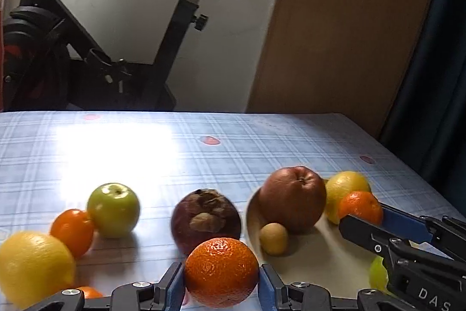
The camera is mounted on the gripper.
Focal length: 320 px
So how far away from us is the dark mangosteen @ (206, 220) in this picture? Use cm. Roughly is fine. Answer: 24 cm
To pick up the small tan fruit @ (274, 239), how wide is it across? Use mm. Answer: 26 mm
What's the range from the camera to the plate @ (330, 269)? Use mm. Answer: 285 mm
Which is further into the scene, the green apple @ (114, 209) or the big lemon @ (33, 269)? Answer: The green apple
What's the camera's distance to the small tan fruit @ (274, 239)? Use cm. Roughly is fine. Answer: 27 cm
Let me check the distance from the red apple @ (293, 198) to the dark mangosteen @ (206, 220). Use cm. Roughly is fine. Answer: 9 cm
